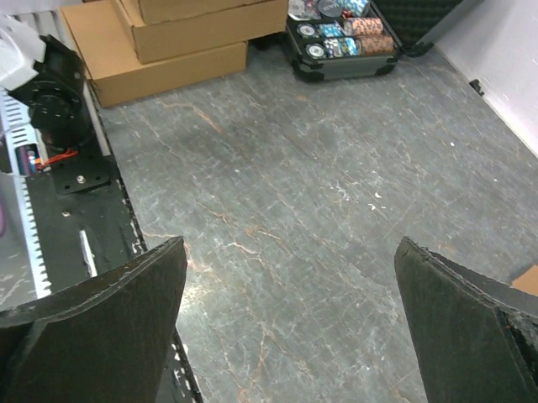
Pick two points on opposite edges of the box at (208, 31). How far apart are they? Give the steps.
True span ≈ 26.2 cm
Edge pixels: (126, 31), (282, 31)
Span in the image = 282 − 126 = 156 px
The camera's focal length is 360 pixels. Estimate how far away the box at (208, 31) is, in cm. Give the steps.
Depth = focal length × true span / span in the image = 360 × 26.2 / 156 = 60.5 cm
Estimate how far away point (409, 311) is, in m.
0.130
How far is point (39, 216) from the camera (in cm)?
47.8
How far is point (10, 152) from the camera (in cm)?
52.0
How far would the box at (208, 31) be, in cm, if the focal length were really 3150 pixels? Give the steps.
Depth = focal length × true span / span in the image = 3150 × 26.2 / 156 = 529.0 cm
